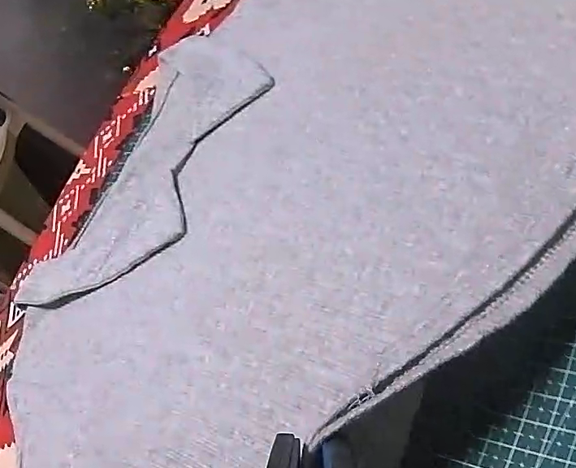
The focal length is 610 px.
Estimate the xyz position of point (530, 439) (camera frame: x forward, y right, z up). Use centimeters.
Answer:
(18.0, 8.0, -6.6)

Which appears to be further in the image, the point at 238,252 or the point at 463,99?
the point at 238,252

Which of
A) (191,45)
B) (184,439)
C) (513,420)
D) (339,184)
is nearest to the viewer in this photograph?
(513,420)

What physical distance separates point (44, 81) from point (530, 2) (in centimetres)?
164.8

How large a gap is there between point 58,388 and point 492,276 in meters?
0.28

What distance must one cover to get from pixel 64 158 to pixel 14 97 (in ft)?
0.80

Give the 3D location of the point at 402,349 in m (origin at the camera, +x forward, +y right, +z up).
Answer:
(0.219, 0.042, -0.043)

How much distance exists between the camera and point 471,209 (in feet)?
0.80

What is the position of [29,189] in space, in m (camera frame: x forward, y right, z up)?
(1.673, -0.760, 0.145)

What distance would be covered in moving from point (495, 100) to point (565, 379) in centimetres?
14.1

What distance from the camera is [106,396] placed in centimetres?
32.9

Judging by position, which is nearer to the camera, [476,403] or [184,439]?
[476,403]

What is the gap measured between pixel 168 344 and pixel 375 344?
0.13m

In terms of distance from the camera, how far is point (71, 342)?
1.267 ft

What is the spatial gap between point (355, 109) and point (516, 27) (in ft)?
0.33

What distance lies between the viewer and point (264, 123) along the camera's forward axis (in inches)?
14.97

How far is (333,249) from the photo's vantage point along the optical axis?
0.927ft

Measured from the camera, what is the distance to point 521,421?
18.5cm

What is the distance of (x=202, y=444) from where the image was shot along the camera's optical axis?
0.26m

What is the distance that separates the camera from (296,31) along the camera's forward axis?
0.43m

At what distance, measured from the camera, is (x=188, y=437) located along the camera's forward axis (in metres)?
0.27

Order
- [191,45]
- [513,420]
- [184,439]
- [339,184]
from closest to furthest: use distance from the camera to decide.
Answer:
[513,420] → [184,439] → [339,184] → [191,45]

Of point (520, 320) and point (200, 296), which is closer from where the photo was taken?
point (520, 320)
